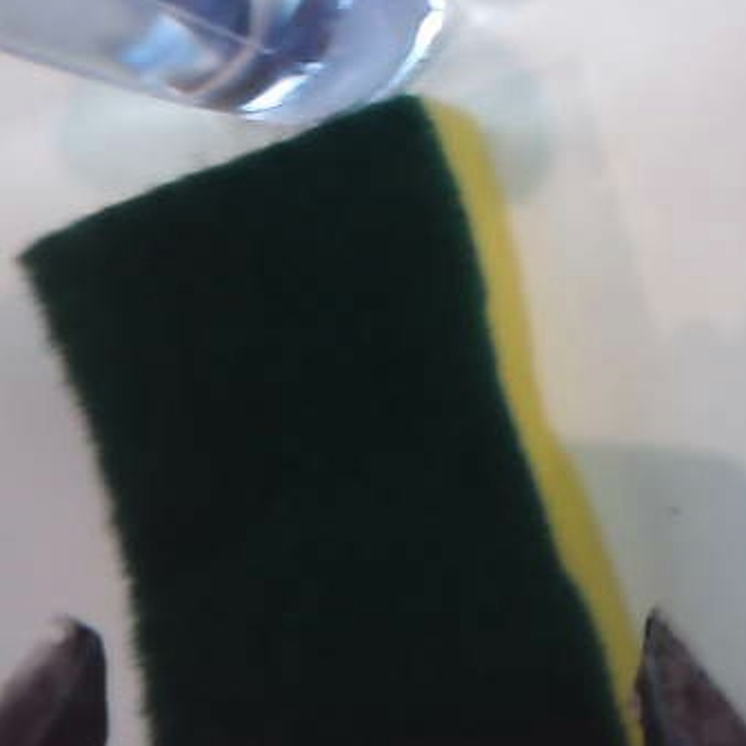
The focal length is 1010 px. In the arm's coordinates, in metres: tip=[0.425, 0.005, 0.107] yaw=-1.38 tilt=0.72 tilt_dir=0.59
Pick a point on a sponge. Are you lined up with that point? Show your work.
Sponge: at (374, 589)
Where the gripper would land if it went straight down: (510, 545)
Offset right in the image ≈ -0.020 m
Offset up in the image ≈ -0.007 m
Image right, in the arm's axes = (cos(yaw), sin(yaw)) = (cos(-1.38), sin(-1.38)) = (0.190, -0.982)
Image up, in the arm's axes = (-sin(yaw), cos(yaw)) = (0.982, 0.190)
Move = offset right × image right + offset up × image up = -0.020 × (0.190, -0.982) + (-0.007) × (0.982, 0.190) = (-0.011, 0.018) m
Target = tip + move = (0.425, 0.005) + (-0.011, 0.018) = (0.414, 0.023) m
Distance to move = √((-0.011)² + 0.018²) = 0.021 m
Lined up (within 0.02 m)? 0.021 ≥ 0.02, so no
